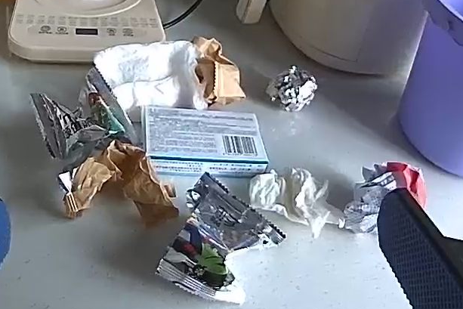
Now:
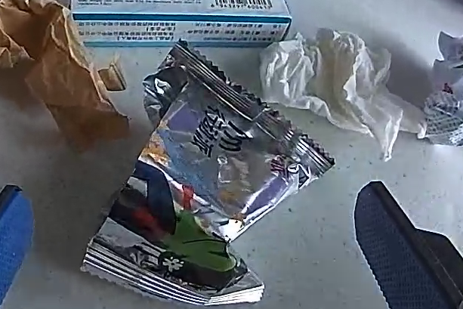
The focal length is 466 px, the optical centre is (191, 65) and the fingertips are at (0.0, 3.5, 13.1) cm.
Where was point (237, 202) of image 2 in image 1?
[230, 245]
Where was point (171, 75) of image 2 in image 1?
[200, 190]
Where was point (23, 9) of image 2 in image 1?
[122, 151]
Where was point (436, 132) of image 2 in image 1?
[351, 224]
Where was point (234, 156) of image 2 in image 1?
[231, 229]
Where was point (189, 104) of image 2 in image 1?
[209, 204]
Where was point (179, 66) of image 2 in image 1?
[204, 185]
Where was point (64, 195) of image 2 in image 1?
[140, 248]
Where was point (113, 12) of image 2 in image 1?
[169, 156]
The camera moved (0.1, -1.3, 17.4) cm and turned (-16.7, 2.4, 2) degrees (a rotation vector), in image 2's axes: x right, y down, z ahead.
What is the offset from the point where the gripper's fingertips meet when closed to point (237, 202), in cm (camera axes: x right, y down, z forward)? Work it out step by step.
In image 1: (230, 245)
Lens distortion: too large to triangulate
Estimated depth: about 13.6 cm
Right of the camera = (x - centre x) * depth / focal length = (237 - 191) * 13.6 / 466 = 1.3 cm
Down from the camera = (y - centre y) * depth / focal length = (202 - 65) * 13.6 / 466 = 4.0 cm
From the fingertips = (right, down, depth) - fingertips = (1.3, 4.0, 13.6) - (0.0, 3.5, 13.1) = (1.3, 0.5, 0.5) cm
Between the fingers? yes
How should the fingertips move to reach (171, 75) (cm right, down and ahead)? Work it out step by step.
In image 1: (200, 190)
Lens distortion: too large to triangulate
Estimated depth: about 17.7 cm
Right of the camera = (x - centre x) * depth / focal length = (171 - 191) * 17.7 / 466 = -0.8 cm
Down from the camera = (y - centre y) * depth / focal length = (75 - 65) * 17.7 / 466 = 0.4 cm
From the fingertips = (right, down, depth) - fingertips = (-0.8, 0.4, 17.7) - (0.0, 3.5, 13.1) = (-0.8, -3.1, 4.6) cm
Between the fingers? no
